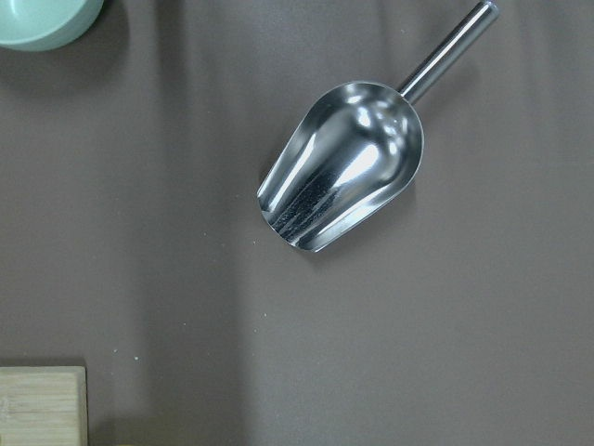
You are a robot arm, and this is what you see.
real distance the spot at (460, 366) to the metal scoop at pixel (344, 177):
19 centimetres
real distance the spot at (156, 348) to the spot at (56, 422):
10 centimetres
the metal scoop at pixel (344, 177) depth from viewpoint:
35 centimetres
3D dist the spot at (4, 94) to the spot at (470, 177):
42 centimetres
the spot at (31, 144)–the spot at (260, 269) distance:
23 centimetres
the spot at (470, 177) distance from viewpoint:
37 centimetres
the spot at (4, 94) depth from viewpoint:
38 centimetres
